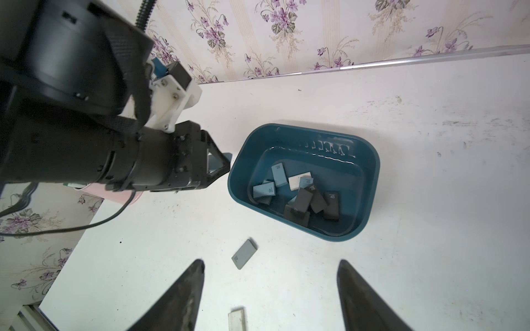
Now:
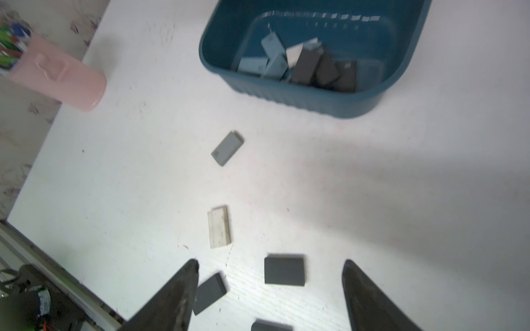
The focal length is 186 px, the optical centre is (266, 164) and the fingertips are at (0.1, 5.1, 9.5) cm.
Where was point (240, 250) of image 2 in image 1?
out of view
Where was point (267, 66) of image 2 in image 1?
[275, 189]
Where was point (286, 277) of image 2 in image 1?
out of view
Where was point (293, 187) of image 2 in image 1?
[297, 294]
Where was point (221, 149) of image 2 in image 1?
[240, 255]
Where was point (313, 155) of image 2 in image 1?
[312, 266]
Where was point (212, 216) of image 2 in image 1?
[232, 318]
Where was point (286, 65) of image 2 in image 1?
[289, 189]
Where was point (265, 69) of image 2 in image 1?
[274, 191]
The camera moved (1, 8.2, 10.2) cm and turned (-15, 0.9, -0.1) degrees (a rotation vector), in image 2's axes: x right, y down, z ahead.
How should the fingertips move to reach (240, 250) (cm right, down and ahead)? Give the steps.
Same point in image 1: out of view, so can't triangulate
Depth ≈ 23.6 cm
Right of the camera ≈ -3.3 cm
Down from the camera ≈ 10.1 cm
Offset = (right, down, depth) - fingertips = (-3.3, 10.1, 23.6) - (0.1, 5.1, 9.5) = (-3.4, 5.0, 14.1) cm
Would closing now pinch that exact spot? no
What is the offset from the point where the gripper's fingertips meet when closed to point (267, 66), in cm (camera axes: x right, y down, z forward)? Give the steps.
Same point in image 1: (275, 189)
Lens distortion: small, but non-square pixels can throw off triangulation
Depth ≈ 25.6 cm
Right of the camera ≈ 0.2 cm
Down from the camera ≈ -12.6 cm
Offset = (right, down, depth) - fingertips = (0.2, -12.6, 25.6) - (0.1, 5.1, 9.5) = (0.1, -17.7, 16.1) cm
Would closing now pinch that exact spot? no
